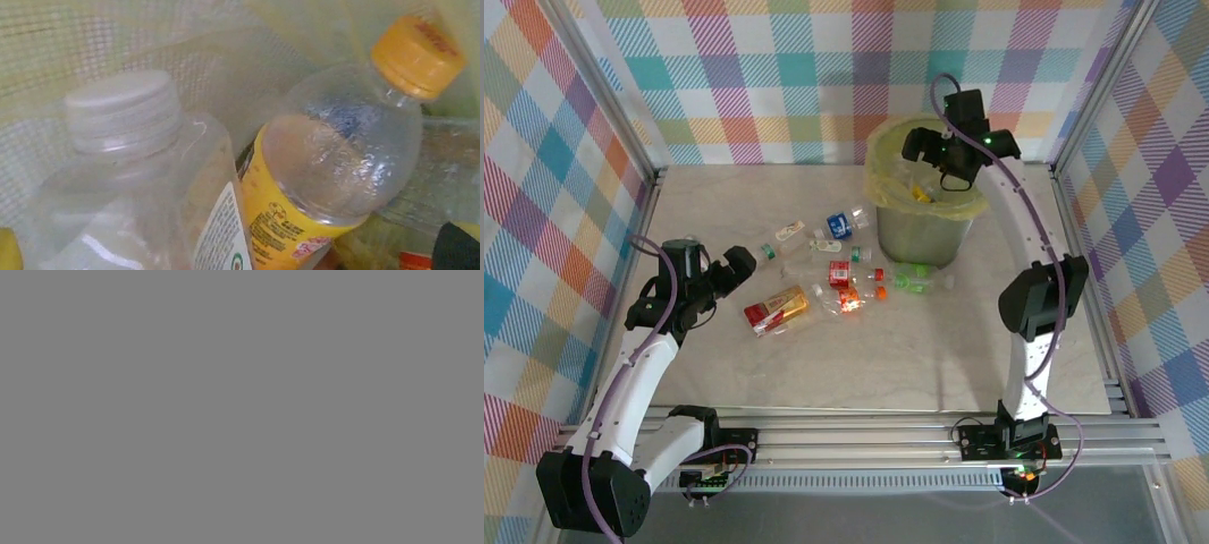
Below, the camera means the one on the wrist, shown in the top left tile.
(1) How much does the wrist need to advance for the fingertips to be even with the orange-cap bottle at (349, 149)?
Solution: Roughly 3.1 in
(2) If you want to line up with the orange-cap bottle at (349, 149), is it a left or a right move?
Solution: Right
